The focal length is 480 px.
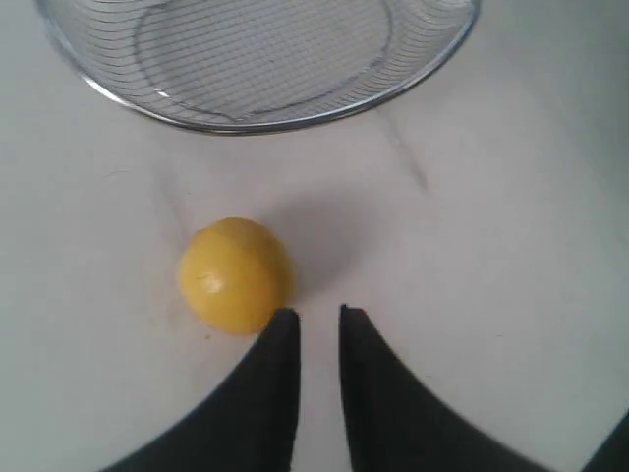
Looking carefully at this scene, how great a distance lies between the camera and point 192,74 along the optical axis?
33.5 cm

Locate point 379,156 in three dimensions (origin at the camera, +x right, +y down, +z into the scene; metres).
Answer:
(0.050, -0.042, 0.359)

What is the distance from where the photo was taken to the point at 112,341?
26.2 centimetres

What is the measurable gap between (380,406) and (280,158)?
0.886ft

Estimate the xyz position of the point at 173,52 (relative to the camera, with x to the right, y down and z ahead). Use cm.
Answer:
(-9.7, -11.2, 33.7)

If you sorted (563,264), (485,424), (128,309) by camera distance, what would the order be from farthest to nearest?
(563,264) > (485,424) > (128,309)

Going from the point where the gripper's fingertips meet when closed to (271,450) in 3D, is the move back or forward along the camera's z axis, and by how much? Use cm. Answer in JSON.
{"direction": "back", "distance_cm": 5.4}

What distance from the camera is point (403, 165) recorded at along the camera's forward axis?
0.362 metres

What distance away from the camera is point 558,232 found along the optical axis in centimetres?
37.8

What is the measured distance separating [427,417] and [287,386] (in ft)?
0.093

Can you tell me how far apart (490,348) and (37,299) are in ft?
0.902

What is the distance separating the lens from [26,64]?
0.311 meters

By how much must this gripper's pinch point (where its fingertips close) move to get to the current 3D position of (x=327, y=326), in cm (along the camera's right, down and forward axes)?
(0.7, 3.8, 17.8)

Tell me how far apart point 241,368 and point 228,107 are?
0.875 feet

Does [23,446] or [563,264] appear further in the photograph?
[563,264]

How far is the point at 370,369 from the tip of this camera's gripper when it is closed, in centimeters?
3.4

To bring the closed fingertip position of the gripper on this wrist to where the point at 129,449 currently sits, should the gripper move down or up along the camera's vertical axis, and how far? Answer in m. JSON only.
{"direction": "down", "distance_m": 0.086}

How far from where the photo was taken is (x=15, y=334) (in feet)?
0.820

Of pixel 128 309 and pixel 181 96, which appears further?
pixel 181 96

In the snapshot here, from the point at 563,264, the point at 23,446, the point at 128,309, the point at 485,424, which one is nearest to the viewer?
the point at 23,446

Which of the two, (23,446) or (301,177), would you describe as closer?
(23,446)

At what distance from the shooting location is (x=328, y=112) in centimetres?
27.4

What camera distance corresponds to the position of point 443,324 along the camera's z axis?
0.320 meters

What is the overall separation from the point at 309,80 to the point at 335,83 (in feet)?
0.067

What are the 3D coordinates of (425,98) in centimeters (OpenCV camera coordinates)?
(9.1, -9.3, 39.4)

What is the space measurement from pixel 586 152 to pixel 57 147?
40.9 cm

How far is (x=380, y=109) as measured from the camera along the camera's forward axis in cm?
37.7
